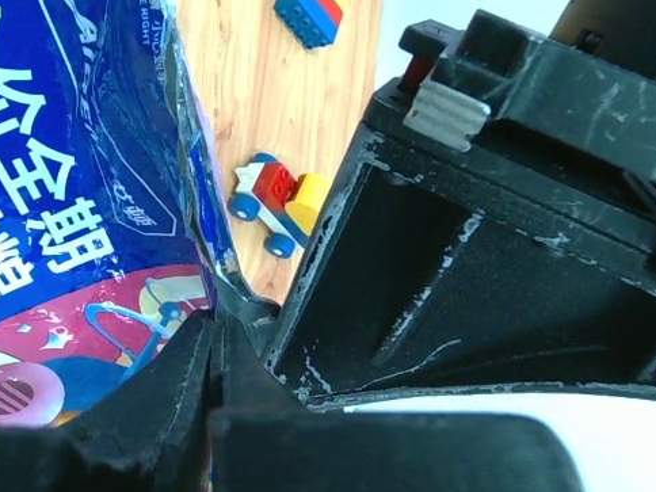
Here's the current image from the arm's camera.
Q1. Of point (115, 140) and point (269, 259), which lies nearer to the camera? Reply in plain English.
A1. Of point (115, 140) and point (269, 259), the shallower in depth is point (115, 140).

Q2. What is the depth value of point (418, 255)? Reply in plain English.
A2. The camera sees point (418, 255) at a depth of 11.8 centimeters.

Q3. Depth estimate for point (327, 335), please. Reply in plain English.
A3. The z-distance from the camera to point (327, 335) is 13.4 centimeters.

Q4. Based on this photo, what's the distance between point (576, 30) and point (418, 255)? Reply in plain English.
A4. Between point (576, 30) and point (418, 255), the distance is 4.6 centimeters.

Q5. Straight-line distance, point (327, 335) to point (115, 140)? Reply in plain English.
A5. From point (327, 335) to point (115, 140) it is 7.1 centimeters.

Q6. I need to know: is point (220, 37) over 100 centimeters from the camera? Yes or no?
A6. no

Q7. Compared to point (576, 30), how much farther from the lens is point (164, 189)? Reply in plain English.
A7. Seen from the camera, point (164, 189) lies further off than point (576, 30) by about 5.2 centimeters.

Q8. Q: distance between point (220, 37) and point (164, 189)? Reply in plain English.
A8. The estimated distance from point (164, 189) to point (220, 37) is 39.9 centimeters.

